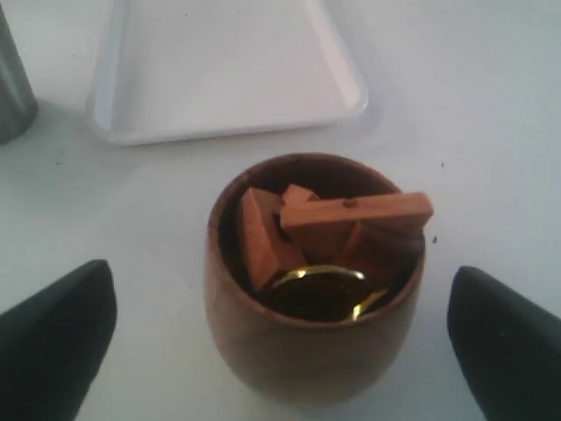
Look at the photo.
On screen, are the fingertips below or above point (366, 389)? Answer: above
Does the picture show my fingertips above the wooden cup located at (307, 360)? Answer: yes
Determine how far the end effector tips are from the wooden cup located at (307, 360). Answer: ~1.4 cm
